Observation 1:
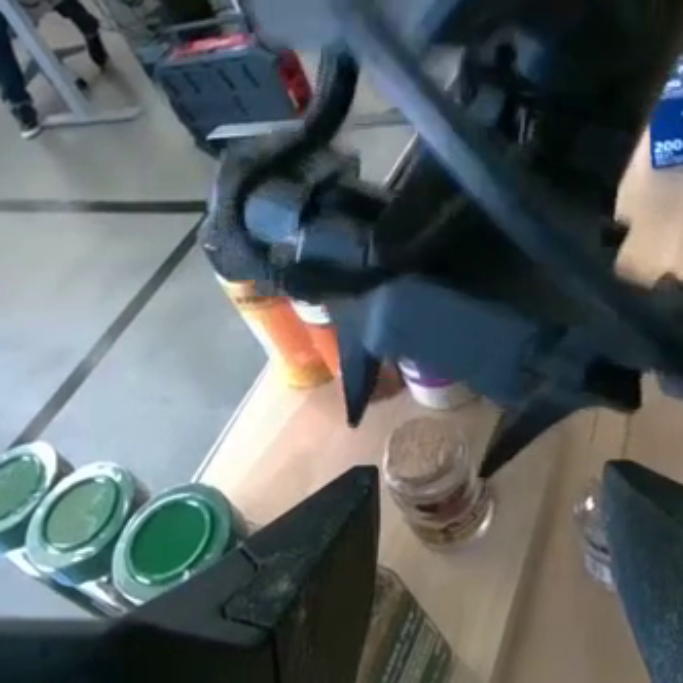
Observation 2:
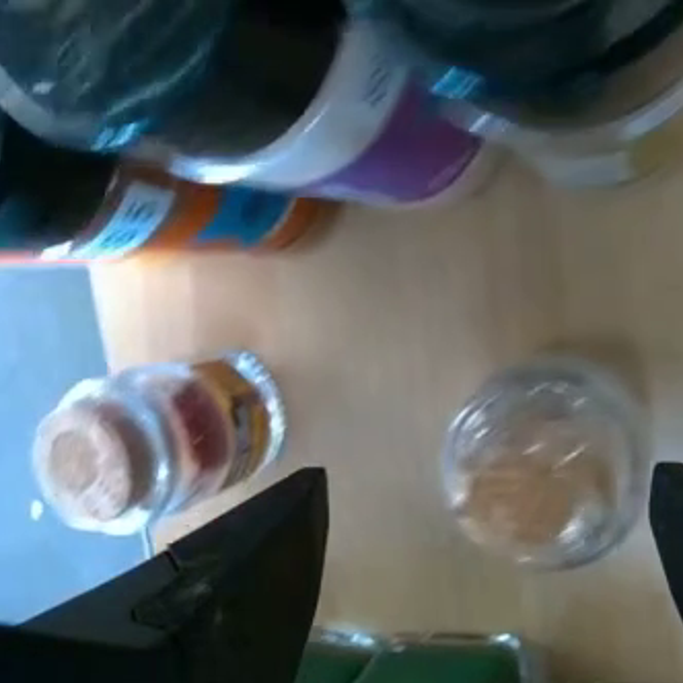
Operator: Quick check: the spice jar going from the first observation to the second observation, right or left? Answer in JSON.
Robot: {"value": "left"}
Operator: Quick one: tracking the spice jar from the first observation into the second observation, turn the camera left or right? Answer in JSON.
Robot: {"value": "left"}
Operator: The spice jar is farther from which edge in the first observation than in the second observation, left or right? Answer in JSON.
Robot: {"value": "left"}
